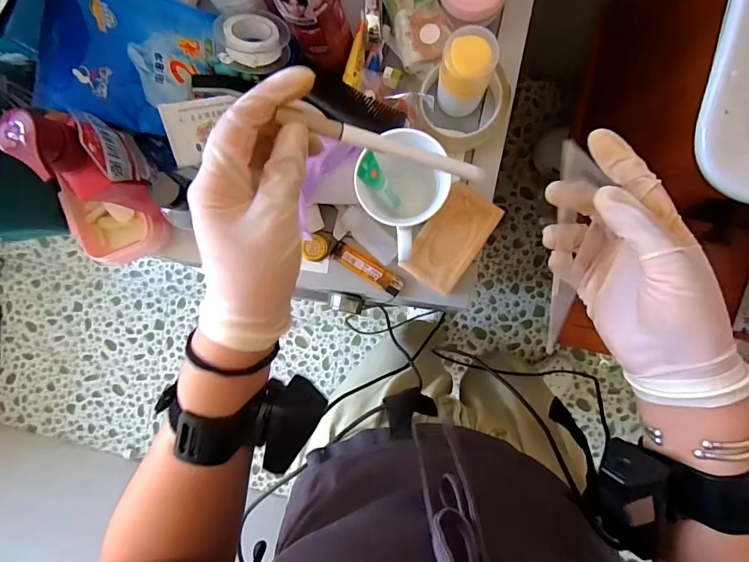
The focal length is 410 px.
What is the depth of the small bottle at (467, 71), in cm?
39.6
